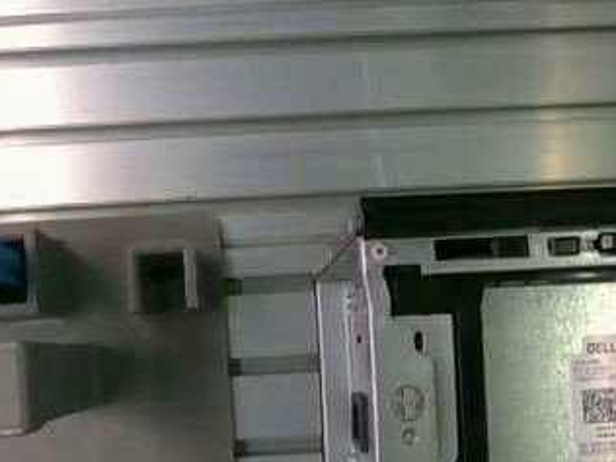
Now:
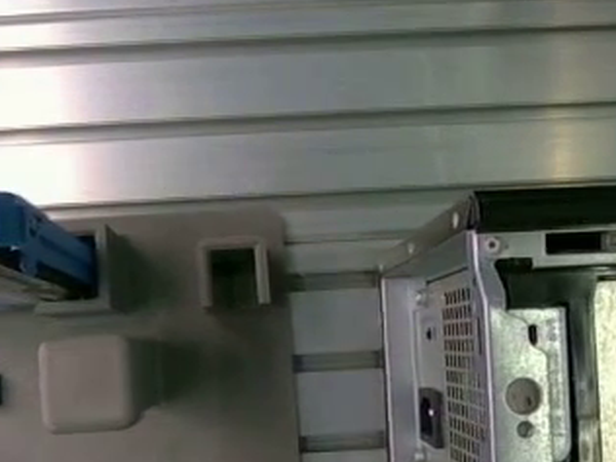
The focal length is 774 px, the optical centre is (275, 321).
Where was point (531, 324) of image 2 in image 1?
[417, 331]
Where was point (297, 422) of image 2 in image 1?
[232, 425]
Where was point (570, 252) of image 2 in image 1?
[459, 259]
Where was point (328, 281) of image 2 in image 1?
[267, 285]
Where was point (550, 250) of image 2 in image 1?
[440, 257]
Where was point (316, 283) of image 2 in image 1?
[255, 287]
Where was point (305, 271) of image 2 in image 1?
[242, 275]
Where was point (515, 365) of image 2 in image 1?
[400, 372]
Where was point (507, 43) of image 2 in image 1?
[446, 46]
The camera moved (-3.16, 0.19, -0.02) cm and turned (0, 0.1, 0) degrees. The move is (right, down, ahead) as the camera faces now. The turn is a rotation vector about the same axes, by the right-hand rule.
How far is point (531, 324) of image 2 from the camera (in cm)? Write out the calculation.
Match in image 1: (417, 331)
Lens distortion: small
Corrected for the turn = (417, 331) rotated by (0, -0.1, 0) degrees = (416, 331)
Shift in x = 416 - 531 = -115 px
Pixels from centre = 416 - 275 = 141 px
Depth = (focal length * move right - pixels from centre * move ahead) / shift = (774 * (-3.16) - 141 * (-0.02)) / (-115) = (-2445.84 - (-2.82)) / (-115) = -2443.02 / (-115) = 21.2 cm
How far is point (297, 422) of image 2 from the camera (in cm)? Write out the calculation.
Match in image 1: (232, 425)
Lens distortion: small
Corrected for the turn = (232, 425) rotated by (0, -0.1, 0) degrees = (231, 425)
Shift in x = 231 - 297 = -66 px
Pixels from centre = 231 - 275 = -44 px
Depth = (focal length * move right - pixels from centre * move ahead) / shift = (774 * (-3.16) - (-44) * (-0.02)) / (-66) = (-2445.84 - 0.88) / (-66) = -2446.72 / (-66) = 37.1 cm
